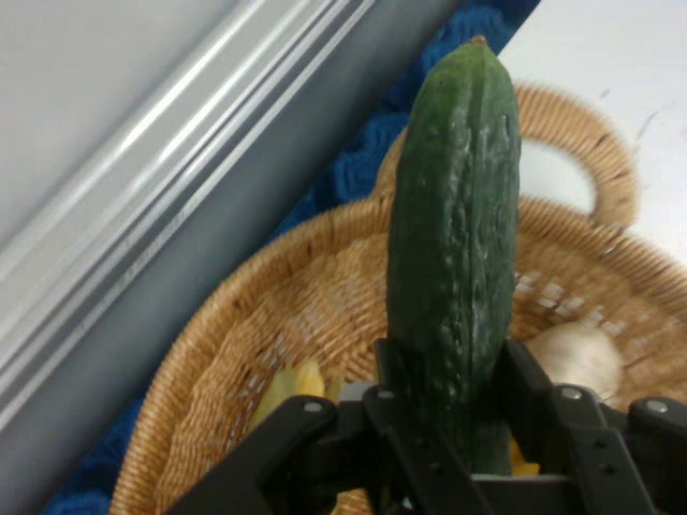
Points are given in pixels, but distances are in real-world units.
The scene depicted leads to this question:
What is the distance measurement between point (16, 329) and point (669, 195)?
41.5cm

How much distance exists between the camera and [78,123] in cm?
44.7

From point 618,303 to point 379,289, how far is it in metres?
0.112

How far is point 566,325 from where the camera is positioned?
0.308m

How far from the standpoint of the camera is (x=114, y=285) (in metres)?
0.480

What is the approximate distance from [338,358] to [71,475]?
0.364 meters

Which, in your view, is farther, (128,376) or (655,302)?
(128,376)

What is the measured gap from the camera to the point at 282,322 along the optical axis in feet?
1.041

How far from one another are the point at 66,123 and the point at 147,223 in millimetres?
86

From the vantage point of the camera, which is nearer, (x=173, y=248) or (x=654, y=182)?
(x=654, y=182)

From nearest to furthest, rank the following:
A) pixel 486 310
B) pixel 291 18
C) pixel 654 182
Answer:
pixel 486 310 < pixel 654 182 < pixel 291 18

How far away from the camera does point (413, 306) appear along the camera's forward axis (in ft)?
0.517

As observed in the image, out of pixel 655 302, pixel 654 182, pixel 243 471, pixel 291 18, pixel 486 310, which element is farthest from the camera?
pixel 291 18

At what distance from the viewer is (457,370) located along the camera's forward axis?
155mm

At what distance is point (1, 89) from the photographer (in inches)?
15.51

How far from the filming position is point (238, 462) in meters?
0.113

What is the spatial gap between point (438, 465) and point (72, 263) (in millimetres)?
398

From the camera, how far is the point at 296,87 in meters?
0.538

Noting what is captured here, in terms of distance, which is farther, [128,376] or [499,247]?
[128,376]

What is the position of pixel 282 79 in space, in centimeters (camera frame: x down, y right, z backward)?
(-14.1, -4.9, -51.7)

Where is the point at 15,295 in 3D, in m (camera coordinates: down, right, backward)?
(0.026, -0.218, -0.436)

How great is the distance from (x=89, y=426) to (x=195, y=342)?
33.9 cm

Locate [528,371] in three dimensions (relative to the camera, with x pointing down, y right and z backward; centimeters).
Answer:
(2.7, 4.3, -15.1)
